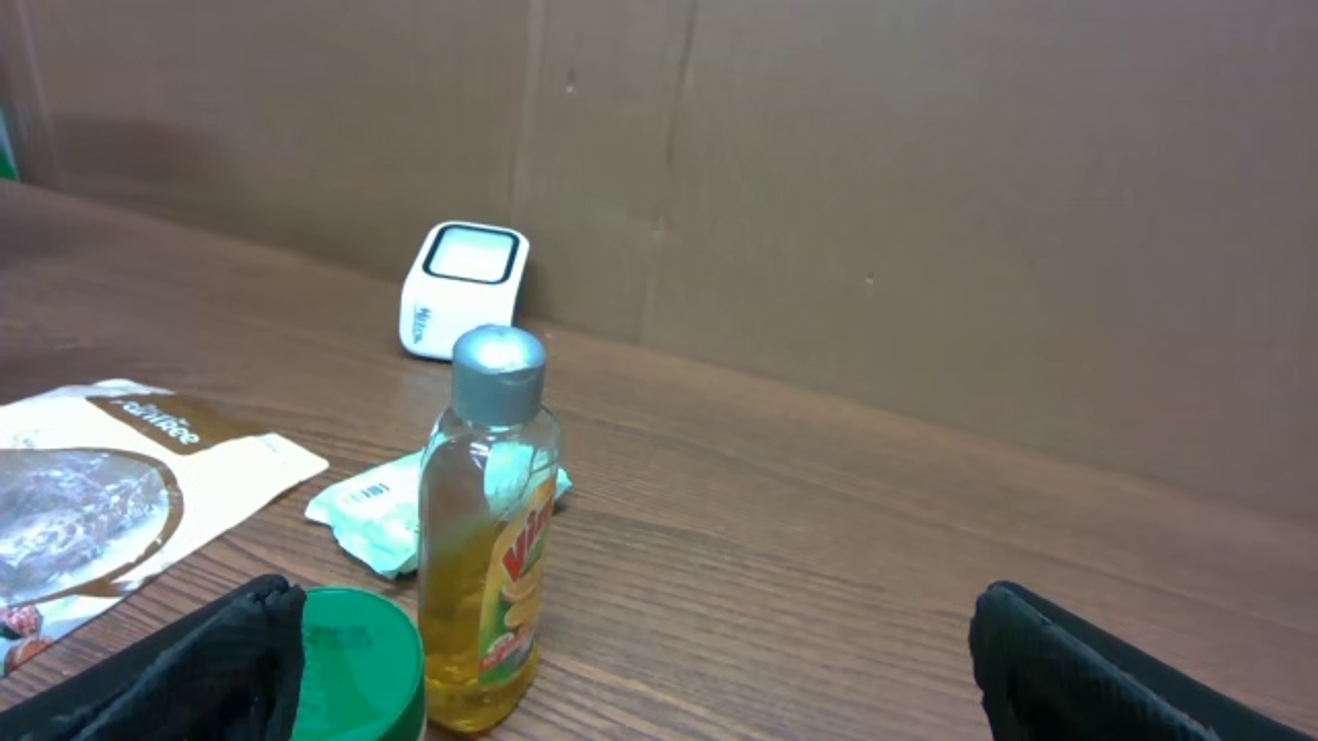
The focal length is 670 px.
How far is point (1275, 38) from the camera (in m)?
0.451
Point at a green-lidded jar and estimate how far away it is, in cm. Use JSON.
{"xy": [363, 688], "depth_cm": 19.0}
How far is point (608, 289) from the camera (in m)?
0.652
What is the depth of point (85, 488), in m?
0.320
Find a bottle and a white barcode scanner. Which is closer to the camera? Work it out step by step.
Bottle: at (491, 451), depth: about 22.4 cm
White barcode scanner: at (464, 278), depth: about 54.9 cm
Comparison: 22.4 < 54.9
Answer: bottle
